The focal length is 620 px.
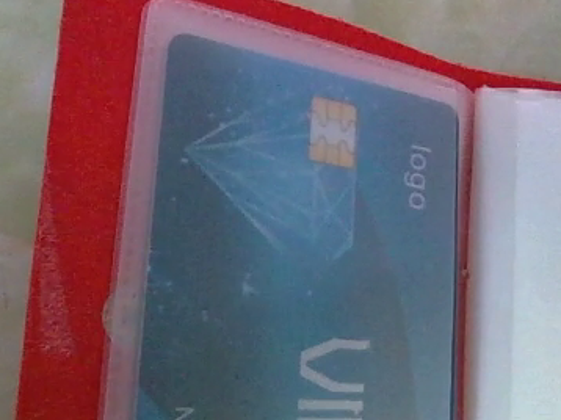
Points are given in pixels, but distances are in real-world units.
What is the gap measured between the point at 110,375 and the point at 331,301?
0.04 meters

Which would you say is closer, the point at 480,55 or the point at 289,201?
the point at 289,201

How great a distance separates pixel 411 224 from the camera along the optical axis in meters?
0.10

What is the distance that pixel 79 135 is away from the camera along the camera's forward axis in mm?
88

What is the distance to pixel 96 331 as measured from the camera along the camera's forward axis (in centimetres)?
8.3

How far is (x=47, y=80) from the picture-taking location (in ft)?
0.36

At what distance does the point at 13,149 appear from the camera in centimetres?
10.6

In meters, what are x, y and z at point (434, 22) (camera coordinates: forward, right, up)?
(0.128, 0.032, 0.038)

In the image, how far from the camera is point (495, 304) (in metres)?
0.11

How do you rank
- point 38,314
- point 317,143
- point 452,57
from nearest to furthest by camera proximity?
point 38,314
point 317,143
point 452,57

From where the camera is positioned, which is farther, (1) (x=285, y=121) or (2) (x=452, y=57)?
(2) (x=452, y=57)

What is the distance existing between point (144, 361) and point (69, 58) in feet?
0.14

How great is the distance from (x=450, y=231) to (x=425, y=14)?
0.05m

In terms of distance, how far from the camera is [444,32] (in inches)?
5.05

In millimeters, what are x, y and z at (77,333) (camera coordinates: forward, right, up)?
(82, -27, -17)

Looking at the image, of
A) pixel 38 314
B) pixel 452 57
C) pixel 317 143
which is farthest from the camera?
pixel 452 57

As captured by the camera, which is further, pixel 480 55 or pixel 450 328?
pixel 480 55

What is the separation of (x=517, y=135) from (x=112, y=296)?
0.257ft

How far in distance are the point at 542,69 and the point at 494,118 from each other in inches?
1.00

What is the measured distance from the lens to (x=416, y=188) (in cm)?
10.7

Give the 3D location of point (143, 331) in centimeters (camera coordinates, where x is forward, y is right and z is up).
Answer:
(8.5, -1.9, -1.7)

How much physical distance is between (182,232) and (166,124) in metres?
0.02

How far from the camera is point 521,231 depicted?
0.11m
